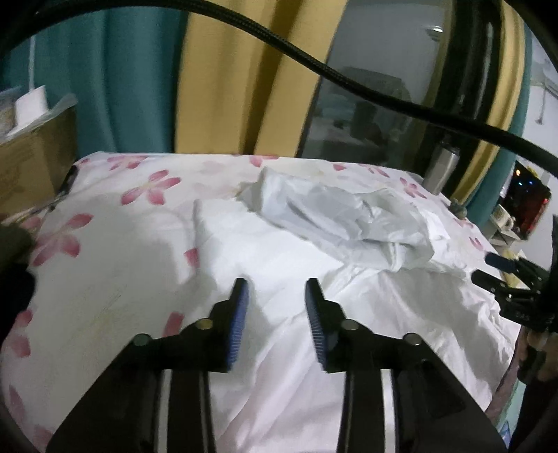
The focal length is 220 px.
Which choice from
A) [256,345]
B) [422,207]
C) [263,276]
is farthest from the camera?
[422,207]

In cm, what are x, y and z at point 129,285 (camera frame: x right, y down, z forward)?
(-14.1, 5.4, 16.7)

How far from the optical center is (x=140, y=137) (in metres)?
0.326

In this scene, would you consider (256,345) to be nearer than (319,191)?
Yes

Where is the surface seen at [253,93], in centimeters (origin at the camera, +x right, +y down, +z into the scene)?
(-4.3, -25.7, 35.1)

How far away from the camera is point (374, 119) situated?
0.765 meters

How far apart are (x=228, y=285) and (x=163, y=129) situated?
1.095 feet

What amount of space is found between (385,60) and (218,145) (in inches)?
29.82

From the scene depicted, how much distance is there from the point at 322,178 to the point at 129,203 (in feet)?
1.151

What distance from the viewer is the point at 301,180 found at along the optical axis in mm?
291

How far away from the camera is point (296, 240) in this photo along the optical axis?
24.7 centimetres

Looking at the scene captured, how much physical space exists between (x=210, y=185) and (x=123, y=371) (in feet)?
1.001

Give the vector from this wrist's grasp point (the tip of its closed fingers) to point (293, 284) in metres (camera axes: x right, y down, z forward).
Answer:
(0.017, 0.020, 0.074)

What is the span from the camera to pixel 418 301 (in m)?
0.214

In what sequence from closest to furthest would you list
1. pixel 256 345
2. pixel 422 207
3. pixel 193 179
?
pixel 256 345, pixel 193 179, pixel 422 207

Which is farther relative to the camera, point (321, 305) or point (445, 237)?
point (445, 237)

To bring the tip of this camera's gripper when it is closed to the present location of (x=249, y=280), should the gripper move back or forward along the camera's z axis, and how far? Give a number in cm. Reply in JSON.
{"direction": "forward", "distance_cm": 6.5}

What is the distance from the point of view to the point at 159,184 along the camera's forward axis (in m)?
0.297

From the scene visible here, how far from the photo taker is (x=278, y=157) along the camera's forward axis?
1.499ft

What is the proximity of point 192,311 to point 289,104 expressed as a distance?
37.8cm

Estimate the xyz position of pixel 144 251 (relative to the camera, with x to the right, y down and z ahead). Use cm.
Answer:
(-14.3, 2.5, 20.1)

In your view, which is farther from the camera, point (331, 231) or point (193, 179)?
point (193, 179)

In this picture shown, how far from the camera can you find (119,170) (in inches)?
11.73

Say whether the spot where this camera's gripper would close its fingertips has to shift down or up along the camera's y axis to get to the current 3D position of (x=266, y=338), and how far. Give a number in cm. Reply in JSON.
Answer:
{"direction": "down", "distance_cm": 5.4}

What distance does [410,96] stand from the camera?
0.745m

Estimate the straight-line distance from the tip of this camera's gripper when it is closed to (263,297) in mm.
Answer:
63

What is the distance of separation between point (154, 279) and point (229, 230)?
96 mm
